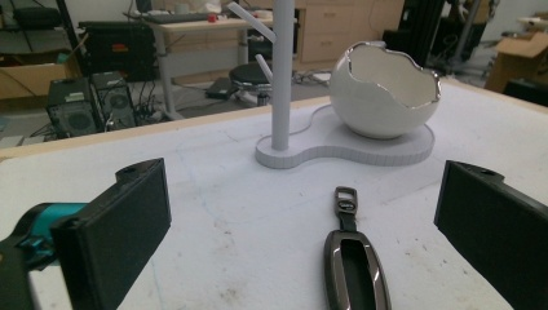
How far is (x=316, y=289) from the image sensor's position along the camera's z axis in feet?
0.640

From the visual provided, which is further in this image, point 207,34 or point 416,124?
point 207,34

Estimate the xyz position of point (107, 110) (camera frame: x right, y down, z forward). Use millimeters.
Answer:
(-871, -234, 1460)

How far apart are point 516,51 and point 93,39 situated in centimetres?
304.5

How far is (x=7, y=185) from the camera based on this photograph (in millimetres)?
277

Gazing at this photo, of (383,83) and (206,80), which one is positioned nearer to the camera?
(383,83)

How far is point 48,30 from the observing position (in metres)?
2.211

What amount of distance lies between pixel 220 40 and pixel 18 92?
1.418m

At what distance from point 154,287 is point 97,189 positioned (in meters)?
0.138

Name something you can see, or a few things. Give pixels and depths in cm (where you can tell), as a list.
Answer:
- fob (356, 265): 20.0 cm
- bowl (387, 91)

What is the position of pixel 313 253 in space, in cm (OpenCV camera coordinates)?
(3.1, 7.8, 22.1)

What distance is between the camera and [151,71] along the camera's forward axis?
2495mm

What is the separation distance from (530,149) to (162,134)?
0.505 m

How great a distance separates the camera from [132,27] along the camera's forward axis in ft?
7.523

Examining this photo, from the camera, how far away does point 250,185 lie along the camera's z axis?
29.3 cm

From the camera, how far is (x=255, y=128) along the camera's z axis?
404mm

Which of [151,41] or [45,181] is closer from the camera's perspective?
[45,181]

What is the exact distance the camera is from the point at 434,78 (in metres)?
0.353
